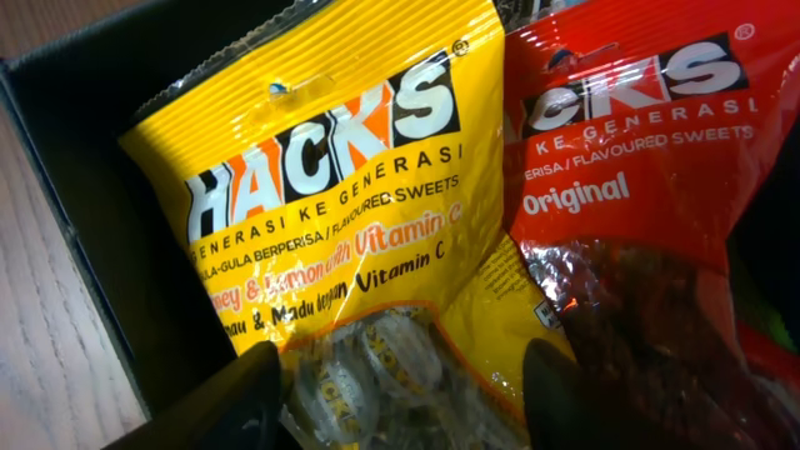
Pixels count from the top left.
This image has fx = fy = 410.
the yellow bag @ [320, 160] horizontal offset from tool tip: Left 1.9 centimetres
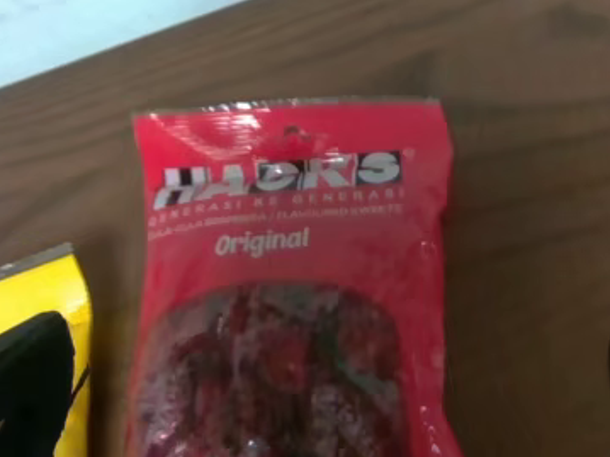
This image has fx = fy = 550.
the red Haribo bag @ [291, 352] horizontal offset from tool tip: Left 1.1 centimetres
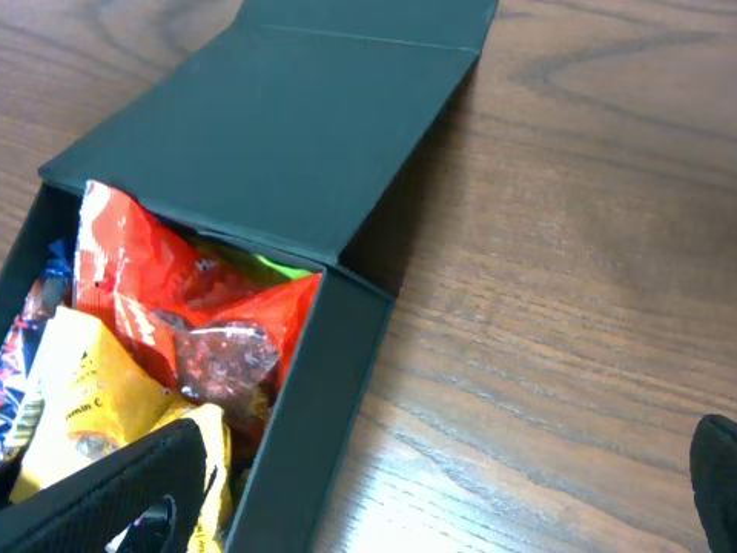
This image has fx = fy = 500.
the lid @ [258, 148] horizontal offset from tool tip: Left 10.1 centimetres
